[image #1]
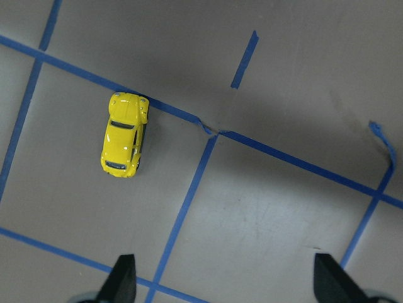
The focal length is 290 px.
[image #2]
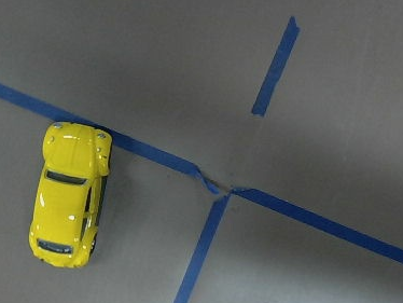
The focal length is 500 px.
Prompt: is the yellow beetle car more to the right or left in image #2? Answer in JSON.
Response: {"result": "left"}

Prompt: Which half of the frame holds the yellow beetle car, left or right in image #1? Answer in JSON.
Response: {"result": "left"}

